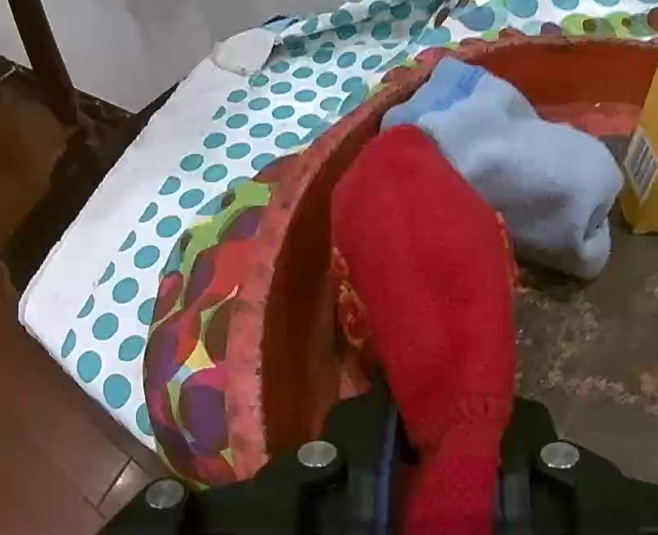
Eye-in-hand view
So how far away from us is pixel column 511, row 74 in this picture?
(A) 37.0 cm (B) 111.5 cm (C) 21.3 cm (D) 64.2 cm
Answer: (C) 21.3 cm
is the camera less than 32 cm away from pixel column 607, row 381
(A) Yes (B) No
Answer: (A) Yes
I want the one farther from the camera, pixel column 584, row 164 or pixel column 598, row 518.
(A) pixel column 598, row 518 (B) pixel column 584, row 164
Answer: (B) pixel column 584, row 164
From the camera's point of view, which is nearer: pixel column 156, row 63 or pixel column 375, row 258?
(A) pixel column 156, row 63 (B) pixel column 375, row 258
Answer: (B) pixel column 375, row 258
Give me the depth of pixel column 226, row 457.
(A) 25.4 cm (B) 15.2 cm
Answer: (B) 15.2 cm
